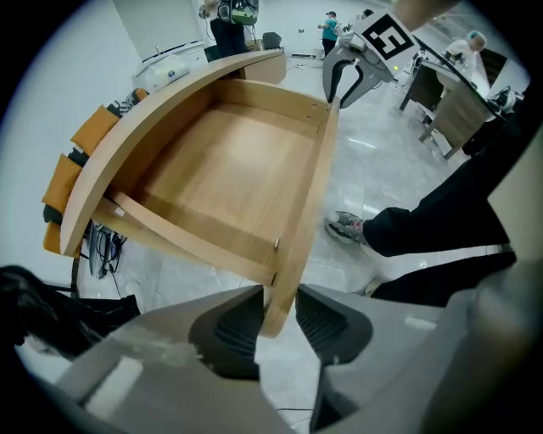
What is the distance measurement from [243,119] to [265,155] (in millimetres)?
120

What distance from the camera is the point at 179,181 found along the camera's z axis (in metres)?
0.171

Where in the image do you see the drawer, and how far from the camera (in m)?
(229, 169), 0.188 m

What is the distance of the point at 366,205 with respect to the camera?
19.70 inches

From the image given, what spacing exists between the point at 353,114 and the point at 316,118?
1009 mm

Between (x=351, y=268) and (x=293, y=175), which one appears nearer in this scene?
(x=293, y=175)

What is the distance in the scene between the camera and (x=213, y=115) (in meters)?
0.222

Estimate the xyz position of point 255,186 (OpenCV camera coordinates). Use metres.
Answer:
(-0.030, -0.052, 0.187)

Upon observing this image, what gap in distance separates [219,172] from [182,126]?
0.169 metres

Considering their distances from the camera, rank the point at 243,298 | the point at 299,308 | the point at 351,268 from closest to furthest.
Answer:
the point at 243,298
the point at 299,308
the point at 351,268

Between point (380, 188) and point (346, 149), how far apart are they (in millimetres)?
288

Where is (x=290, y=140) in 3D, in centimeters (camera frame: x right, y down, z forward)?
(2.9, -16.0, 22.5)

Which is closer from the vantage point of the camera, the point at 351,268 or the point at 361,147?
the point at 351,268

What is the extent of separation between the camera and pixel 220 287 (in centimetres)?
42.2

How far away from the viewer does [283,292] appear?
9.9 cm

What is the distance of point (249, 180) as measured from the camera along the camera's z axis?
18.8cm

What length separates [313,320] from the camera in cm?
7.8

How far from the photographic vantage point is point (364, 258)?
42.9 centimetres
